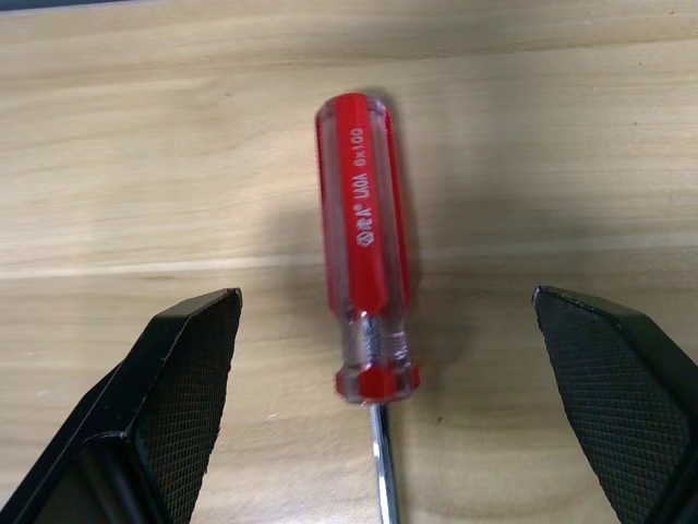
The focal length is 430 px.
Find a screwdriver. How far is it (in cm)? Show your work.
Location: (360, 182)
Edge pixels: (334, 312), (406, 304)
Span in pixels = √((406 − 334)² + (312 − 304)²) = 72 px
True span ≈ 2.0 cm
Distance from the camera = focal length × true span ÷ span in pixels = 430 × 2.0 ÷ 72 = 11.9 cm
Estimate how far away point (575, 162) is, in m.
0.133
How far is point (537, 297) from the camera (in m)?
0.102
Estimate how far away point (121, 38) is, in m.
0.161
